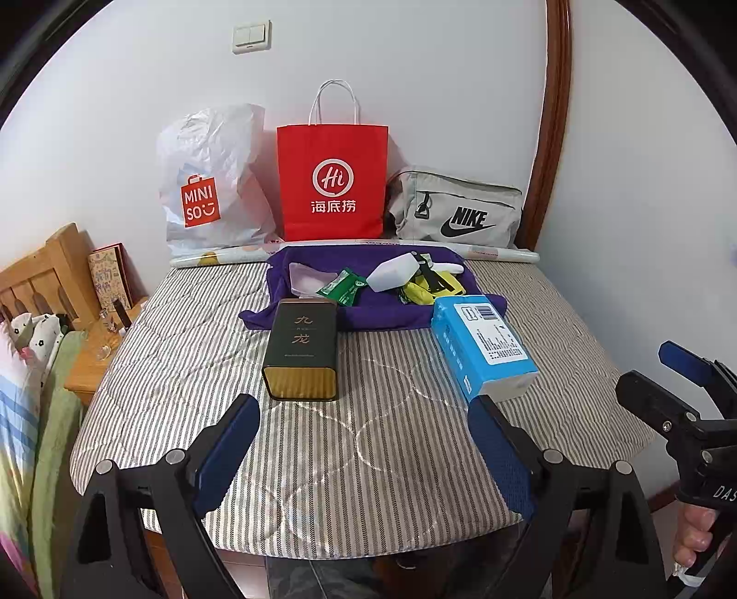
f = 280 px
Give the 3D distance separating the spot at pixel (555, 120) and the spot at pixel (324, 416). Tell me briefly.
~918 millimeters

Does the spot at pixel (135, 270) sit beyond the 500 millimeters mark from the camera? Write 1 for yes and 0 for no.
1

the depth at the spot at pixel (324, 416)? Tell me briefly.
It's roughly 305 millimeters from the lens.

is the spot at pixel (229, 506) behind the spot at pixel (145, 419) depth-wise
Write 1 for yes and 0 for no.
0

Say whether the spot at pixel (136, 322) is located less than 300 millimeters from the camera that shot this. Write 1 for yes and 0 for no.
0

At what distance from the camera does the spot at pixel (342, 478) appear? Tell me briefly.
Estimated at 250 millimeters.

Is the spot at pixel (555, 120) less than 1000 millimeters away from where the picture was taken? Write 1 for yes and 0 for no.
1

